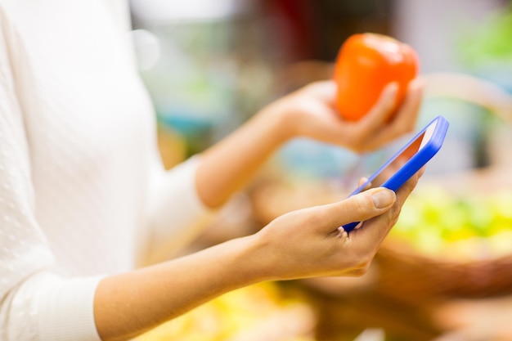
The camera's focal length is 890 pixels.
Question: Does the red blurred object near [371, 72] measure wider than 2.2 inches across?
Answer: Yes

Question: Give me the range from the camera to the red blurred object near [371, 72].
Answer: Roughly 86.8 centimetres

